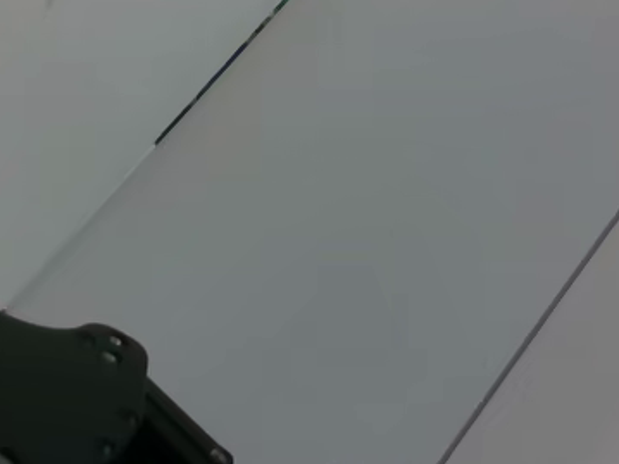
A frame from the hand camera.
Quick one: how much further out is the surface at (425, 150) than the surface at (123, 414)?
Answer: 55.9 cm
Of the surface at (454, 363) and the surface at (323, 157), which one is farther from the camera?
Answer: The surface at (323, 157)
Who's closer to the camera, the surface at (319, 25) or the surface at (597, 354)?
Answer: The surface at (597, 354)
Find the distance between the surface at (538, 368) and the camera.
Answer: 61.9 cm
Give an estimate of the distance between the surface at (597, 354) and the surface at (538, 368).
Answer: 3.4 cm
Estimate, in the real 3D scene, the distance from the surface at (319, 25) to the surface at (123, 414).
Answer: 73.7 cm
